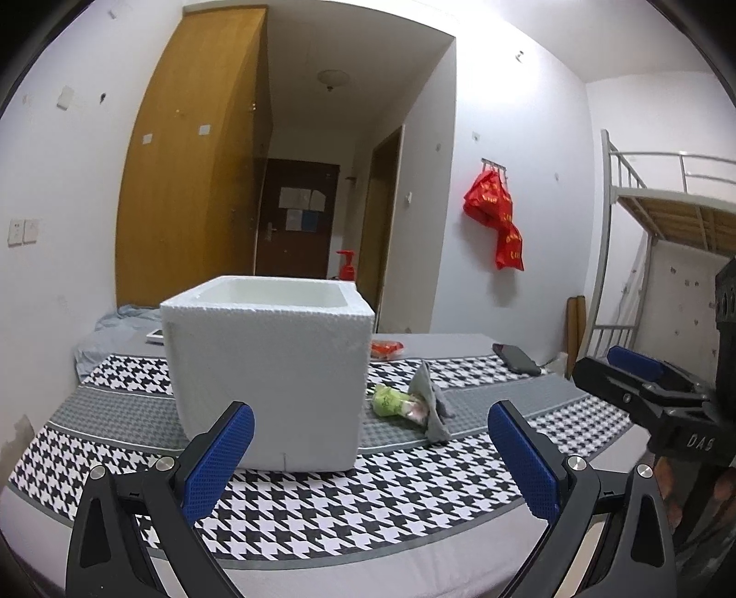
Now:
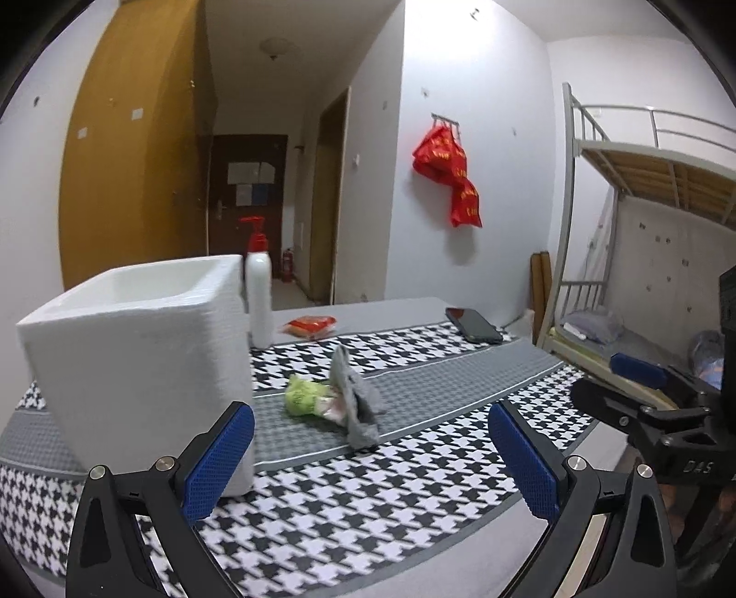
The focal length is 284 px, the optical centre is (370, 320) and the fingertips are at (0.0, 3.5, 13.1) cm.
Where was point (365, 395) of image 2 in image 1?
[443, 401]
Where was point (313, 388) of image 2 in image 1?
[397, 395]
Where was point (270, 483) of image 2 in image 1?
[367, 463]
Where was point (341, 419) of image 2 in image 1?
[421, 419]
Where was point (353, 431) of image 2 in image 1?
[433, 427]
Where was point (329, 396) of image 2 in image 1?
[412, 401]
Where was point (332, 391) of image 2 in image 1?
[414, 397]
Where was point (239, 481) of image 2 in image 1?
[345, 461]
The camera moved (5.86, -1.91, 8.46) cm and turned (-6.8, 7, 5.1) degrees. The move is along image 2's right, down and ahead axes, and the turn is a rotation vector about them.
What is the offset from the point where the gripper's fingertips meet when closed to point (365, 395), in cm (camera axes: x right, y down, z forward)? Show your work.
In image 1: (443, 401)
Lens distortion: too large to triangulate
Depth by eye: about 26.1 cm
Right of the camera = (x - centre x) * depth / focal length = (365 - 370) * 26.1 / 284 = -0.5 cm
Down from the camera = (y - centre y) * depth / focal length = (395 - 320) * 26.1 / 284 = 6.9 cm
From the fingertips = (right, down, depth) - fingertips = (-0.5, 6.9, 26.1) - (0.0, 3.5, 13.1) = (-0.5, 3.4, 13.0) cm
Between the fingers? no
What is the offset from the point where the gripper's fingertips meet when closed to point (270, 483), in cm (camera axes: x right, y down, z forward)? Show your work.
In image 1: (367, 463)
Lens distortion: too large to triangulate
Depth by eye: about 19.9 cm
Right of the camera: about -8.4 cm
Down from the camera: about 13.7 cm
From the fingertips = (right, down, depth) - fingertips = (-8.4, 13.7, 19.9) - (0.0, 3.5, 13.1) = (-8.4, 10.2, 6.8) cm
Between the fingers? no
